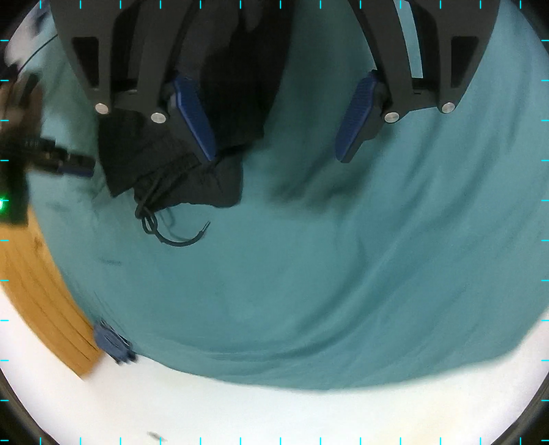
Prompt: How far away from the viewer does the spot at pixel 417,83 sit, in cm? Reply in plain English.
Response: In camera coordinates, the spot at pixel 417,83 has a depth of 5.6 centimeters.

